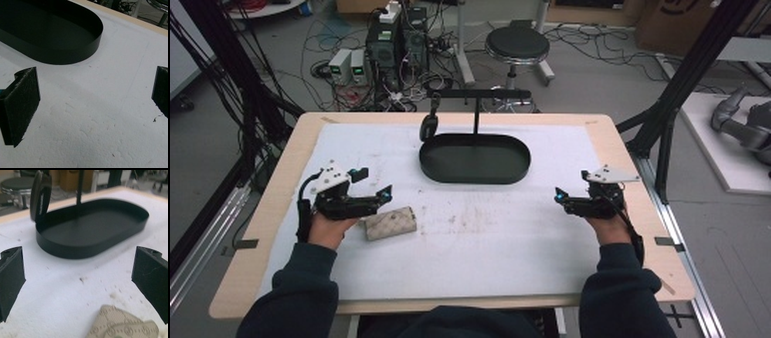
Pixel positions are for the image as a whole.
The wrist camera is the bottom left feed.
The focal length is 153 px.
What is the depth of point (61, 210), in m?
0.372
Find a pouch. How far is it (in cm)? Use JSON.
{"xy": [122, 326], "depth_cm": 16.6}
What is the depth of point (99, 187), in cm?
261.3
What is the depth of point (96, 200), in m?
0.426
